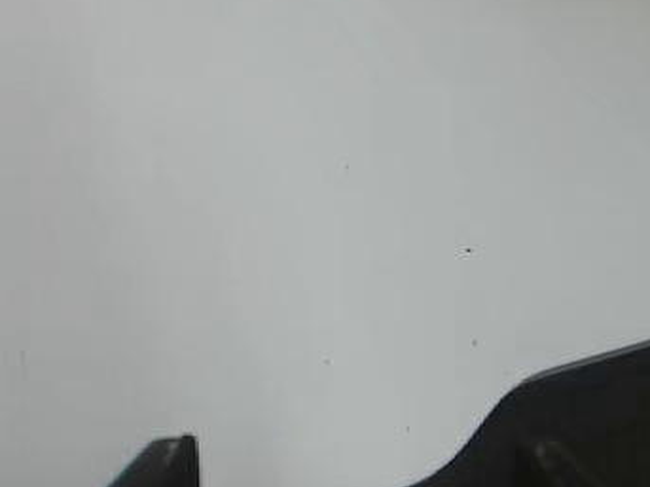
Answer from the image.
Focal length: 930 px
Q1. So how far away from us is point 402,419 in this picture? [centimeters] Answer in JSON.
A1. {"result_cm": 31.0}

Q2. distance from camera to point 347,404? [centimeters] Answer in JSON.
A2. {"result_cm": 31.1}

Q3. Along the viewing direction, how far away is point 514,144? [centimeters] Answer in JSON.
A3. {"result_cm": 35.2}

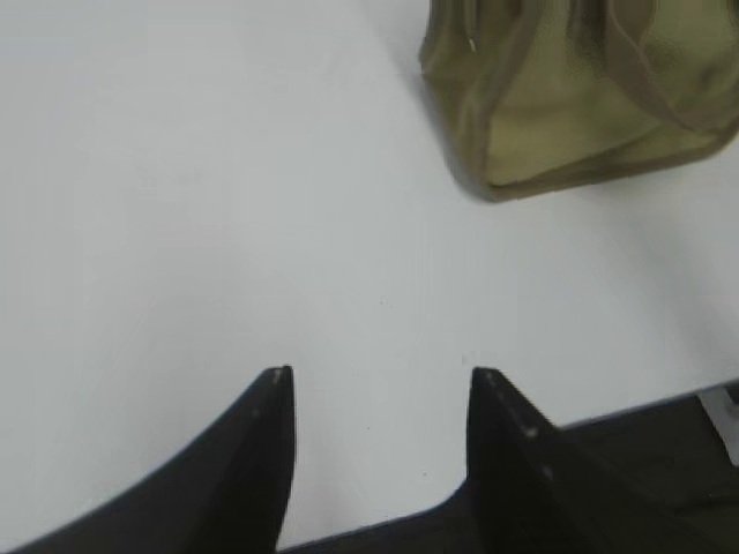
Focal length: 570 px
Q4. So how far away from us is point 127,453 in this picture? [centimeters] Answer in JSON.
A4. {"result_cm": 30.3}

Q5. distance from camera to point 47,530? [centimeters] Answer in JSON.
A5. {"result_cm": 28.2}

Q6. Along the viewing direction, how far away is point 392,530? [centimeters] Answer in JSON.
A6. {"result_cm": 29.0}

